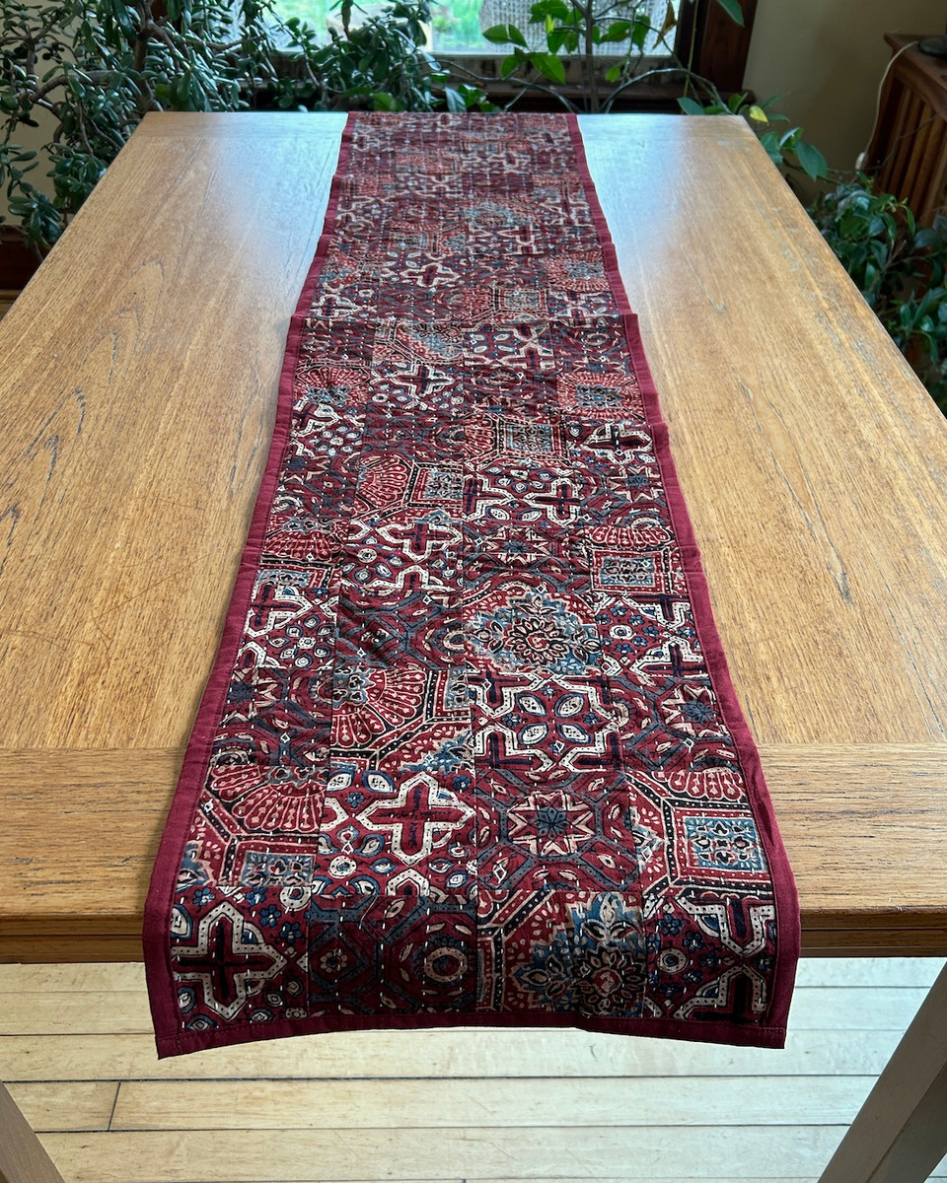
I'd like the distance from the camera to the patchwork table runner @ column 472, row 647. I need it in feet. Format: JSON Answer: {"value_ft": 4.8}
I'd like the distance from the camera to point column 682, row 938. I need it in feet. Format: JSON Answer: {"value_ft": 4.2}
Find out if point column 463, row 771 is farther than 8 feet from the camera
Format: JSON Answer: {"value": false}
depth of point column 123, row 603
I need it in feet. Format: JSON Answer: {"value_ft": 4.9}
